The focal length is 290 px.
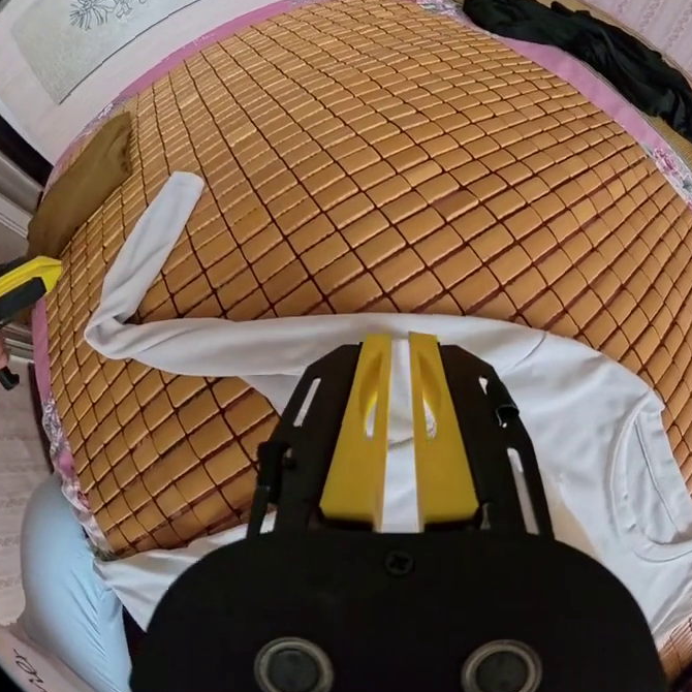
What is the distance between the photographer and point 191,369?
21.0 centimetres

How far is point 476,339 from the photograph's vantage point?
0.181 m

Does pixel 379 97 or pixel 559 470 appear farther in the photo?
pixel 379 97

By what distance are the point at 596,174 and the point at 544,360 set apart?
0.239 m

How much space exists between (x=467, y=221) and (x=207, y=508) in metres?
0.311

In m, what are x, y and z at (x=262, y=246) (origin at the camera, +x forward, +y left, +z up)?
(0.231, 0.071, 0.081)

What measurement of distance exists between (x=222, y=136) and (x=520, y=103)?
0.359m

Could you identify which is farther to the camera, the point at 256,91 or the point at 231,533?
the point at 256,91

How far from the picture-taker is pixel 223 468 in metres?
0.203

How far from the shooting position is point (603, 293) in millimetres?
181

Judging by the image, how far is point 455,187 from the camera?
0.707 feet

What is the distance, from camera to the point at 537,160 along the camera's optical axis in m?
0.210

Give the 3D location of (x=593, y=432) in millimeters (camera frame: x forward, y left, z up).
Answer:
(160, -183, -69)

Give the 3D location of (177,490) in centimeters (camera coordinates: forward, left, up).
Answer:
(20.6, 14.4, -11.7)

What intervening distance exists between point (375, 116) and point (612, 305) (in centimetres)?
30.0

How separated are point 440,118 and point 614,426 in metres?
0.338

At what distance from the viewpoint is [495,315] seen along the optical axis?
0.192m

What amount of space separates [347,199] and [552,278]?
7.25 inches

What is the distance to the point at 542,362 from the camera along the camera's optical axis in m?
0.172

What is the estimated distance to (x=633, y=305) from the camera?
6.84 inches

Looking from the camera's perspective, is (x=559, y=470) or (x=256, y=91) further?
(x=256, y=91)
